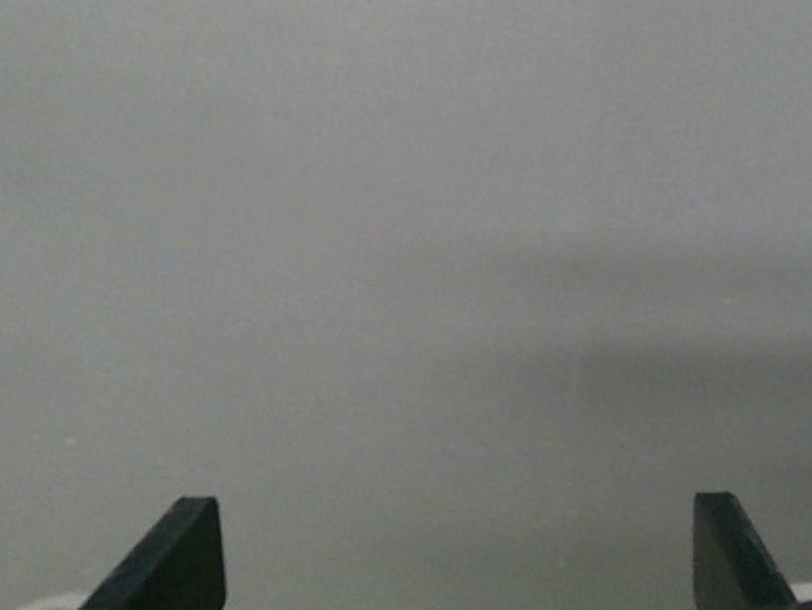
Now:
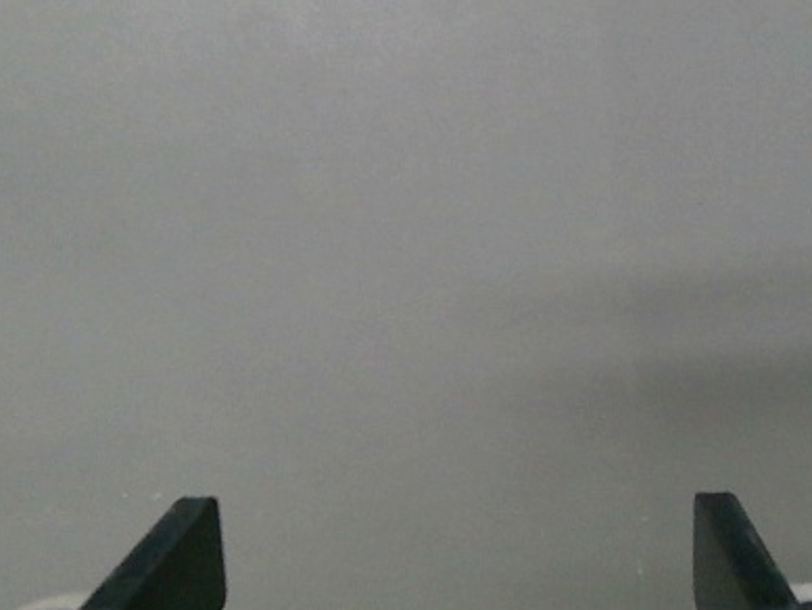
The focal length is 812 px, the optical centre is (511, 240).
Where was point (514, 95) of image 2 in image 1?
[497, 72]
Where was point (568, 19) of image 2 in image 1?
[563, 2]
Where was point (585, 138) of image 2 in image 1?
[564, 127]
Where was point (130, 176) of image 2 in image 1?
[78, 104]
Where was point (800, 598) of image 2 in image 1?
on the gripper
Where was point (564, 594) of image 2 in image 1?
[483, 579]
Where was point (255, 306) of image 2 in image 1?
[199, 257]
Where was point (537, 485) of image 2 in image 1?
[470, 470]
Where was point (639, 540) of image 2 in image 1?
[565, 533]
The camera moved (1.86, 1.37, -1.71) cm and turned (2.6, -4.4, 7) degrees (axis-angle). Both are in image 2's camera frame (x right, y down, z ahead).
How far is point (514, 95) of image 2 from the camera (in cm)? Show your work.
Same point in image 1: (497, 72)
Lens distortion: small
Corrected for the turn = (497, 72) rotated by (-2.6, 4.4, -7) degrees = (541, 109)
Shift in x = 541 − 514 = 27 px
Pixels from centre = 541 − 511 = 30 px
Depth = (focal length × move right − pixels from centre × move ahead) / shift = (812 × 1.86 − 30 × (-1.71)) / 27 = (1510.32 − (-51.3)) / 27 = 1561.62 / 27 = 57.8 cm
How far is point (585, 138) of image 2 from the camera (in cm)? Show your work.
Same point in image 1: (564, 127)
Lens distortion: small
Corrected for the turn = (564, 127) rotated by (-2.6, 4.4, -7) degrees = (614, 154)
Shift in x = 614 − 585 = 29 px
Pixels from centre = 614 − 511 = 103 px
Depth = (focal length × move right − pixels from centre × move ahead) / shift = (812 × 1.86 − 103 × (-1.71)) / 29 = (1510.32 − (-176.13)) / 29 = 1686.45 / 29 = 58.2 cm
